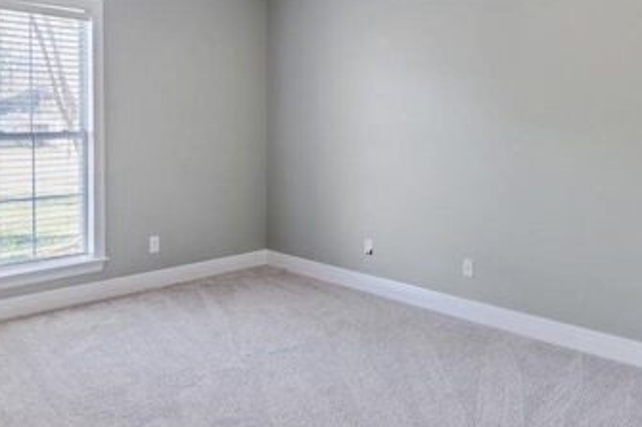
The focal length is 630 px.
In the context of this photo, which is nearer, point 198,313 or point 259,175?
point 198,313

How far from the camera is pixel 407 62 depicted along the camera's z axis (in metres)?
4.42

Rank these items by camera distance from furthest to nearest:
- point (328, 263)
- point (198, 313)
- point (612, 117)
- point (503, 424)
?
point (328, 263) → point (198, 313) → point (612, 117) → point (503, 424)

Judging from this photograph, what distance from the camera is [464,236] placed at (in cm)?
425

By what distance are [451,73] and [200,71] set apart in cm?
196

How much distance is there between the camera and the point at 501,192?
13.3ft

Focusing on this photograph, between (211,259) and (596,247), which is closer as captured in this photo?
(596,247)

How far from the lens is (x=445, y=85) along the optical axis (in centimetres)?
423

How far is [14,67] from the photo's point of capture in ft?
12.5

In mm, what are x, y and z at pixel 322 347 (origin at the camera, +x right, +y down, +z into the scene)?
(-3, 751, 3682)

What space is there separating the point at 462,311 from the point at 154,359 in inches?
79.5

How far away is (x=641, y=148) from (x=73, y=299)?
360 centimetres

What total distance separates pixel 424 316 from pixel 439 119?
51.6 inches

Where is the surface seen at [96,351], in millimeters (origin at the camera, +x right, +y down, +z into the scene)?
(-1263, 768, 3491)

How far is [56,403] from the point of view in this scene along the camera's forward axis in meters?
2.86

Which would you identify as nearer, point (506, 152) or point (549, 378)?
point (549, 378)

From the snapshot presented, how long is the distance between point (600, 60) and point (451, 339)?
178cm

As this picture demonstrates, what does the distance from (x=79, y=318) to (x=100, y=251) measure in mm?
560

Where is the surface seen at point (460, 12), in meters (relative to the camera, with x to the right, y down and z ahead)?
(0.90, -1.32, 4.09)

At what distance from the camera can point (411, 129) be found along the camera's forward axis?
446cm

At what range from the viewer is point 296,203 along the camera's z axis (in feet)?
17.3

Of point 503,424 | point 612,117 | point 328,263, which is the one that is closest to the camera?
point 503,424

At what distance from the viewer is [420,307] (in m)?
4.48
